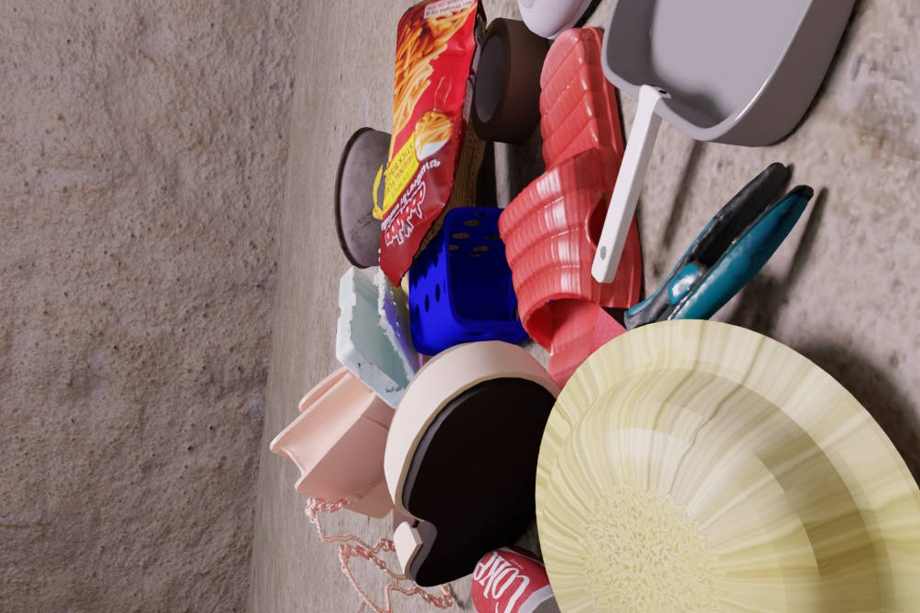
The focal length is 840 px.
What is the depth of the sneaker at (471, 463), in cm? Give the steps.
Opposite edges: (485, 341), (436, 586)
True span across the view ≈ 16.4 cm
Apparent span = √((485 - 436)² + (586 - 341)²) = 250 px
Distance from the camera = focal length · true span / apparent span = 840 · 16.4 / 250 = 55.1 cm
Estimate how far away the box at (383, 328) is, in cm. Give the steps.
Opposite edges: (381, 270), (373, 391)
True span across the view ≈ 10.2 cm
Apparent span = √((381 - 373)² + (391 - 270)²) = 121 px
Distance from the camera = focal length · true span / apparent span = 840 · 10.2 / 121 = 70.8 cm
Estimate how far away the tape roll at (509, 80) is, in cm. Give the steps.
Opposite edges: (517, 20), (501, 142)
True span across the view ≈ 9.6 cm
Apparent span = √((517 - 501)² + (142 - 20)²) = 123 px
Distance from the camera = focal length · true span / apparent span = 840 · 9.6 / 123 = 65.6 cm
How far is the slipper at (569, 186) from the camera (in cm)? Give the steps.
Opposite edges: (548, 50), (594, 351)
True span across the view ≈ 18.8 cm
Apparent span = √((594 - 548)² + (351 - 50)²) = 304 px
Distance from the camera = focal length · true span / apparent span = 840 · 18.8 / 304 = 51.9 cm
